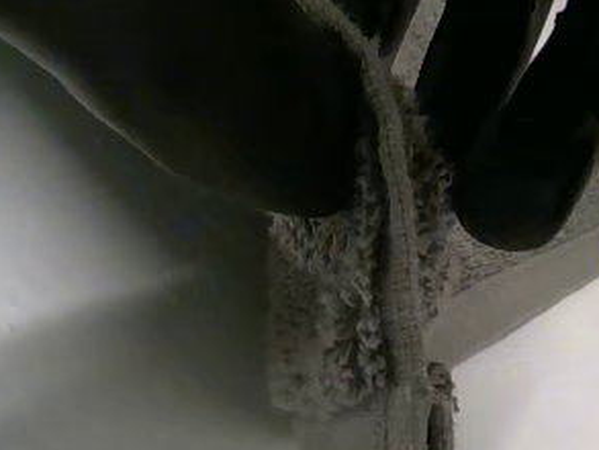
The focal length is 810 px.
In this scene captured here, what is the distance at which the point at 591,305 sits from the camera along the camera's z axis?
30.7cm

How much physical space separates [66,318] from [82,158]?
0.175 feet

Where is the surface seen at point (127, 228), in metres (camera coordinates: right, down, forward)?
(-0.042, 0.001, 0.211)

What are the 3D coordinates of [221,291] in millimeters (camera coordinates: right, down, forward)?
(-19, 17, 211)

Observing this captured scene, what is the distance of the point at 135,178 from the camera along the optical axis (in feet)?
0.737

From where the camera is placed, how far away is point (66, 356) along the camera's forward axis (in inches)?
6.90

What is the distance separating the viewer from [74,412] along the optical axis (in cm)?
16.7

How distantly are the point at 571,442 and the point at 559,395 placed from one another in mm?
18

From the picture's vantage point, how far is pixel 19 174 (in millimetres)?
205

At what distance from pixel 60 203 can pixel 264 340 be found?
5.9 centimetres

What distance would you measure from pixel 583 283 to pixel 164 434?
20.1 cm

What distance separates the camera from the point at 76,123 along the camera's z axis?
22.8 centimetres

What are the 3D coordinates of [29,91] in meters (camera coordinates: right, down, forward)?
(-0.070, -0.035, 0.228)

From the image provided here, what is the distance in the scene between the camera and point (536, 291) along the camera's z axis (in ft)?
0.944

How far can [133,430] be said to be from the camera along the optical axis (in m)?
0.170

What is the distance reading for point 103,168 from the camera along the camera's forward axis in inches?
8.72
